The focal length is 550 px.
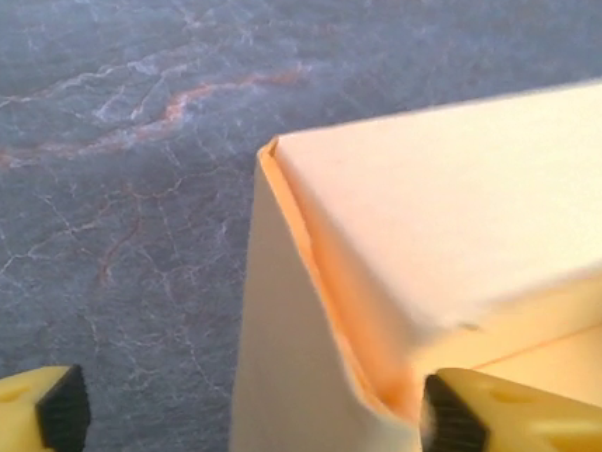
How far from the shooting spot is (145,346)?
166 millimetres

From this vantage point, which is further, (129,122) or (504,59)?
(504,59)

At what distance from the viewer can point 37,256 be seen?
0.171 m

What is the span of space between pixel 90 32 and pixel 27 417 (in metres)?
0.215

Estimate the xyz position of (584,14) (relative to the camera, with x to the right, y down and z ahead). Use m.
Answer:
(0.218, -0.164, 0.437)

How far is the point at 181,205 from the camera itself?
20.2cm

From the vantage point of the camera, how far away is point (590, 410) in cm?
7.8

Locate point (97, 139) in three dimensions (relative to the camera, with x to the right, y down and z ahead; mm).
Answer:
(-79, -33, 207)

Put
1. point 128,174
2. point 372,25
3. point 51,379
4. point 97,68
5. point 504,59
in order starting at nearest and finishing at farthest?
point 51,379, point 128,174, point 97,68, point 372,25, point 504,59

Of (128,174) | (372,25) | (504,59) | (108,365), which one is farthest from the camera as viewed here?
(504,59)

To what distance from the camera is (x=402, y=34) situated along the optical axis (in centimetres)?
33.0

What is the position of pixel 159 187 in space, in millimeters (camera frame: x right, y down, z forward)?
(-53, -15, 203)

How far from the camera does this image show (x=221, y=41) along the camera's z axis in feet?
0.882

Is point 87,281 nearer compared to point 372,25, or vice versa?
point 87,281

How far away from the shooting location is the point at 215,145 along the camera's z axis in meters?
0.225

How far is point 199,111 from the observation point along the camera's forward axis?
0.235 m

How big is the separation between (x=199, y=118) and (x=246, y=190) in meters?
0.041

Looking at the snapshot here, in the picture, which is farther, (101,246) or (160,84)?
(160,84)

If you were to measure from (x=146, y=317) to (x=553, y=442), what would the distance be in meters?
0.126

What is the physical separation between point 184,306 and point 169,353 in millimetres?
17

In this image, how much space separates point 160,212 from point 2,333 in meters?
0.066

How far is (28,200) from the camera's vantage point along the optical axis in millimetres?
181

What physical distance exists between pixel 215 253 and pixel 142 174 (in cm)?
4.2
